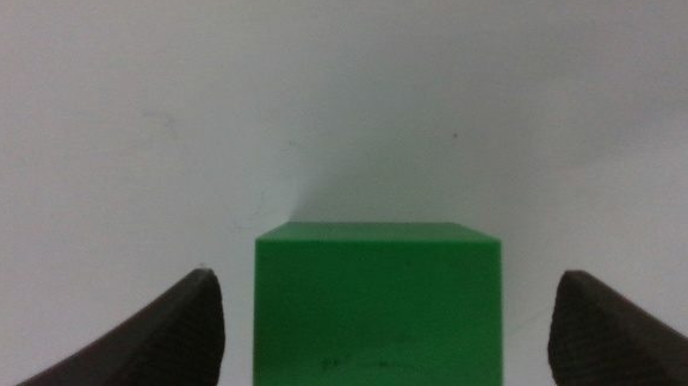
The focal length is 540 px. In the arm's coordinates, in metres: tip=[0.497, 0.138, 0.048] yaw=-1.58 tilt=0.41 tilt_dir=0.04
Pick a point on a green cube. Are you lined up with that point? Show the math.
Green cube: pixel (378, 292)
Going straight down, the gripper lands at: (386, 313)
Error right in the image ≈ -0.002 m
Error up in the image ≈ 0.005 m
Image right, in the arm's axes = (cos(yaw), sin(yaw)) = (cos(-1.58), sin(-1.58)) = (-0.009, -1.000)
Image up, in the arm's axes = (-sin(yaw), cos(yaw)) = (1.000, -0.009)
Move = error right × image right + error up × image up = -0.002 × (-0.009, -1.000) + 0.005 × (1.000, -0.009) = (0.005, 0.002) m
Target = tip + move = (0.497, 0.138) + (0.005, 0.002) = (0.502, 0.140) m
Distance to move = √(0.005² + 0.002²) = 0.005 m
Lined up (within 0.02 m)? 0.005 < 0.02, so yes
